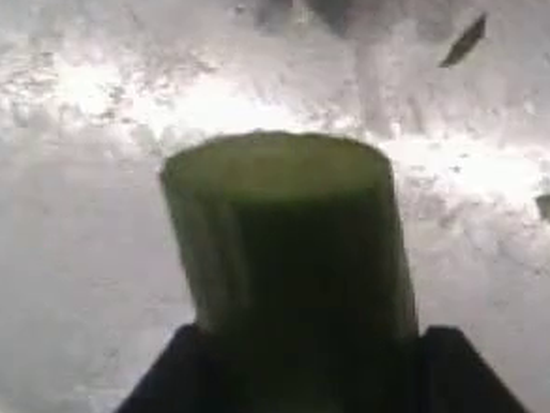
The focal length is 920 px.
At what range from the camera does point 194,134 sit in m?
0.184

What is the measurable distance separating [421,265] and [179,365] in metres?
0.099

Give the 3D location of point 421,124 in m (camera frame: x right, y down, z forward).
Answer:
(0.028, -0.016, 0.177)

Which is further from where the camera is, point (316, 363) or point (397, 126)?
point (397, 126)

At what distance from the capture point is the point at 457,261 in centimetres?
19.2

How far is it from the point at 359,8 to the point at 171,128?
45 millimetres

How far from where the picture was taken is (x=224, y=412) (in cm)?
11.0

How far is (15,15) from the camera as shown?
17.5cm

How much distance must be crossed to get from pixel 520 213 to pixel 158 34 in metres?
0.080

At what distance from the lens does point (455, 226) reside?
187 mm

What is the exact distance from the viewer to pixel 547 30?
0.538 ft

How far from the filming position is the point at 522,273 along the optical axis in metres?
0.191

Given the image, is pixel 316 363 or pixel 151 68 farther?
pixel 151 68

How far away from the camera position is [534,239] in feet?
0.614

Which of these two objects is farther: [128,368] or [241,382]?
[128,368]

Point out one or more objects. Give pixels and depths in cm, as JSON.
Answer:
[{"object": "vegetable", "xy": [297, 282], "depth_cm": 11.0}]

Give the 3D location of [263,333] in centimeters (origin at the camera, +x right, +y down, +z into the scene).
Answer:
(-0.1, 1.5, 11.1)

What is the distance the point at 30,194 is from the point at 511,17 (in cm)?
10.4
